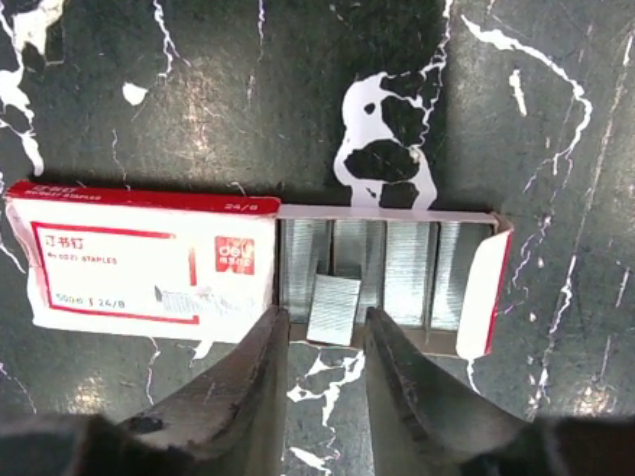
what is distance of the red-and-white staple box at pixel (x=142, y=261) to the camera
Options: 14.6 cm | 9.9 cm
14.6 cm

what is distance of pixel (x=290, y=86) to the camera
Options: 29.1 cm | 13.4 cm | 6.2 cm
13.4 cm

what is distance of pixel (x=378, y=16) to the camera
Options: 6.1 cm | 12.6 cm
12.6 cm

